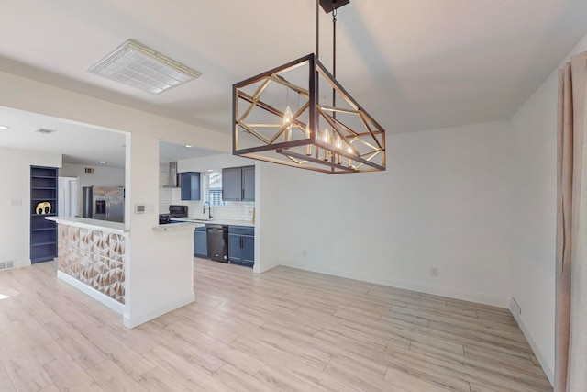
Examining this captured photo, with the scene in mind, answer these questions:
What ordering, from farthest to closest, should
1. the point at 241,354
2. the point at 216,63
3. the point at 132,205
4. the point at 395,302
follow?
1. the point at 395,302
2. the point at 132,205
3. the point at 241,354
4. the point at 216,63

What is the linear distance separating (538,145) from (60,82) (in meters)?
4.35

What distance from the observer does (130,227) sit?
2.69m

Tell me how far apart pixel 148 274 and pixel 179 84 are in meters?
2.18

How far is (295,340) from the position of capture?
2.48m

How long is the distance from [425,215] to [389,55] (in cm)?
272

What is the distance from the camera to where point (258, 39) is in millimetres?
1542

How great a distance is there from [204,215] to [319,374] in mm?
5334

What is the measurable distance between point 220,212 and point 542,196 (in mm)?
5842

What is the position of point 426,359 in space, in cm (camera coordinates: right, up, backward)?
(121, -149, -219)

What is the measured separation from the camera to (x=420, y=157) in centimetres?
374

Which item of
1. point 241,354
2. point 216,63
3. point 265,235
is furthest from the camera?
point 265,235

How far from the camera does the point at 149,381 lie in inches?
75.5

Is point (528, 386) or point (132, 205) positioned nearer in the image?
point (528, 386)

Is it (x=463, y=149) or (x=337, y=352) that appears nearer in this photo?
(x=337, y=352)

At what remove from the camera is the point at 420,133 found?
3.73m

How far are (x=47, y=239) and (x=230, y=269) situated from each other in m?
4.58

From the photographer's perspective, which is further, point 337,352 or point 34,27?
point 337,352

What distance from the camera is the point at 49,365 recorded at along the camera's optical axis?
2.10 m

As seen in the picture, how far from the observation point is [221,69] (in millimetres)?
1890

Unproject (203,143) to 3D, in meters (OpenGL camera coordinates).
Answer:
(-1.32, 0.76, -3.51)

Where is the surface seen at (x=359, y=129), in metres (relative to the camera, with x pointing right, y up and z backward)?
(0.99, 0.99, -3.59)

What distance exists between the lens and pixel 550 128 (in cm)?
202
